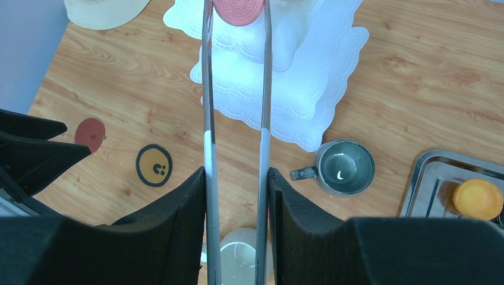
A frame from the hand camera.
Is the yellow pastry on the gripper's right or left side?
right
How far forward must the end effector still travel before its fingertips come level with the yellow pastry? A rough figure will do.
around 4 inches
